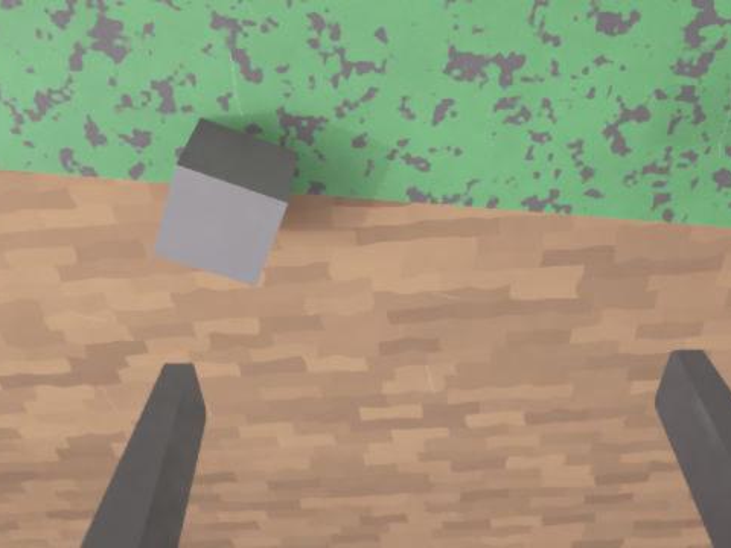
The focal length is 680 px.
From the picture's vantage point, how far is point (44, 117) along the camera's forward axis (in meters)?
0.243

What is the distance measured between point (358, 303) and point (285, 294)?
0.102ft

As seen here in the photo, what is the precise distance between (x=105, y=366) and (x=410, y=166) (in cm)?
17.1

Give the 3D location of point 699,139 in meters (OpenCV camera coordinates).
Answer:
(0.120, -0.049, 0.244)

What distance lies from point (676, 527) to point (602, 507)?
49 mm

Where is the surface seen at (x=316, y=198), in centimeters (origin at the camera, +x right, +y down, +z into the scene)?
(-1.9, -2.9, 26.1)

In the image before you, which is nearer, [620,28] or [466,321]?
[620,28]

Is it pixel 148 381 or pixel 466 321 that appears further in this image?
pixel 148 381

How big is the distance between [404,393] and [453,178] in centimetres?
11.6

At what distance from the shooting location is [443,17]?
220 millimetres

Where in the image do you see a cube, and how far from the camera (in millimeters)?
(226, 203), 220 millimeters

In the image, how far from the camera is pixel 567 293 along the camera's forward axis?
0.286 metres

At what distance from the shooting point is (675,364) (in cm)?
13.6

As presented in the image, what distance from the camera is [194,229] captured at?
0.226m

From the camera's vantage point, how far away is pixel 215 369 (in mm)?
315

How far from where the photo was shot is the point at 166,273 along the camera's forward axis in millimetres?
283

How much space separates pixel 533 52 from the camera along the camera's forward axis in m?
0.227
